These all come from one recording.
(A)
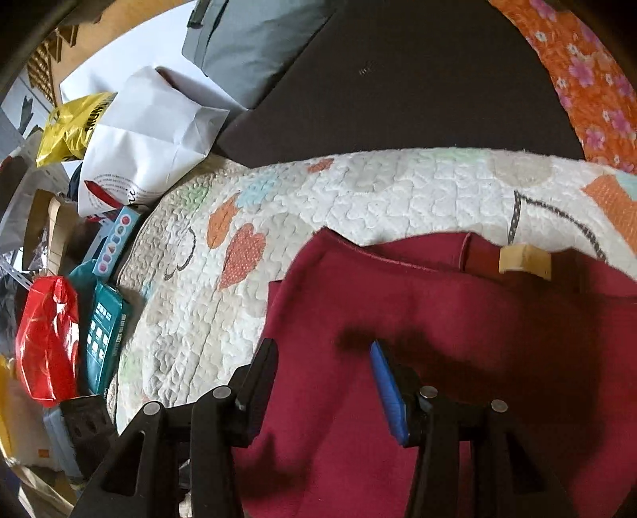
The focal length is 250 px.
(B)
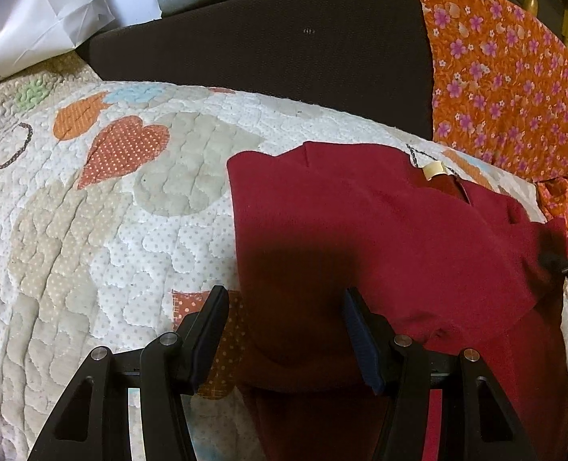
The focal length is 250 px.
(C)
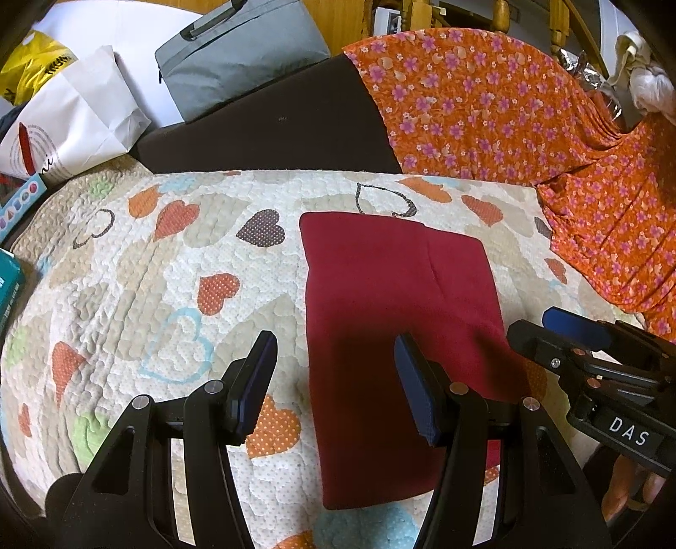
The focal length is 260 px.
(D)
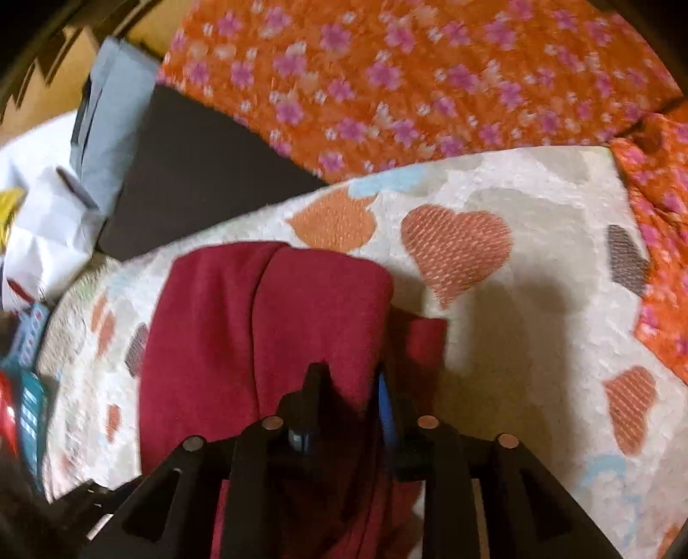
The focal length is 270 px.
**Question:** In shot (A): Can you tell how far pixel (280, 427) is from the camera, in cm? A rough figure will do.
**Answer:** 15

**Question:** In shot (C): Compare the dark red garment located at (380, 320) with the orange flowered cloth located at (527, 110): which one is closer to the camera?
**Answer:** dark red garment

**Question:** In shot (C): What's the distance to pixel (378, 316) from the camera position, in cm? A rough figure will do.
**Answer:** 20

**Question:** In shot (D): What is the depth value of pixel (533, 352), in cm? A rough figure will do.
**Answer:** 13

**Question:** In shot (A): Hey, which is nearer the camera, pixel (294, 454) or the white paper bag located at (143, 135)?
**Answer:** pixel (294, 454)

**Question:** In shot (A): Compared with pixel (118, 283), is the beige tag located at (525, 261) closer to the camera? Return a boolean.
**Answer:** True

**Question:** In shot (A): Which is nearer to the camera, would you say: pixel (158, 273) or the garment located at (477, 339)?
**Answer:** garment located at (477, 339)

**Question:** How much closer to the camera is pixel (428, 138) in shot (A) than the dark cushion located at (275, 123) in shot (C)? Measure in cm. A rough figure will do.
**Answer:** 21

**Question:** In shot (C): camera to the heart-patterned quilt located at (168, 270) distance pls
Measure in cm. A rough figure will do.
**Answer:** 31

